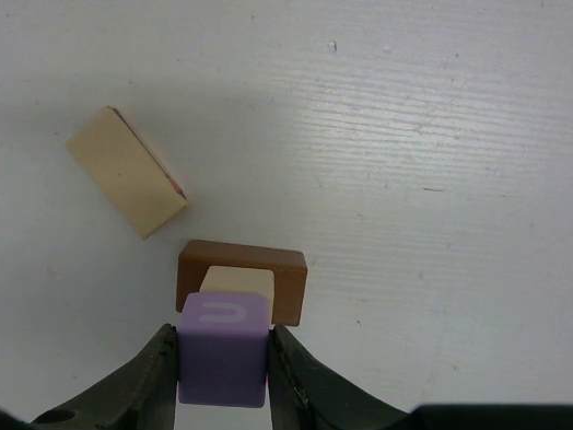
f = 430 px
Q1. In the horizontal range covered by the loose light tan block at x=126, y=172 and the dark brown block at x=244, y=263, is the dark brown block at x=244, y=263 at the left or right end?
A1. right

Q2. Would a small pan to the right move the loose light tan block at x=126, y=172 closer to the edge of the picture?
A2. yes

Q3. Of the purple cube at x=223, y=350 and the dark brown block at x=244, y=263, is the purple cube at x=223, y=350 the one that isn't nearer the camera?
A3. no

